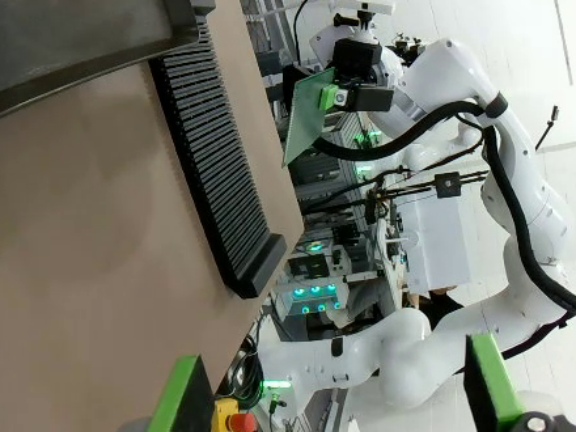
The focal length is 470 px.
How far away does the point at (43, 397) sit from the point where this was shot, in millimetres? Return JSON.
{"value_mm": 365}

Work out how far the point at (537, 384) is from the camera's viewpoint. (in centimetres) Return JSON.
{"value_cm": 324.9}

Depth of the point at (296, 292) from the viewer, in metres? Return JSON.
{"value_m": 2.995}

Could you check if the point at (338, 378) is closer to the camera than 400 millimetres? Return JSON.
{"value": false}

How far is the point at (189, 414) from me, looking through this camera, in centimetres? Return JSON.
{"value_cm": 12.5}

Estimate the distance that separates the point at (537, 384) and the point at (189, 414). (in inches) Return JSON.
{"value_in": 154.5}

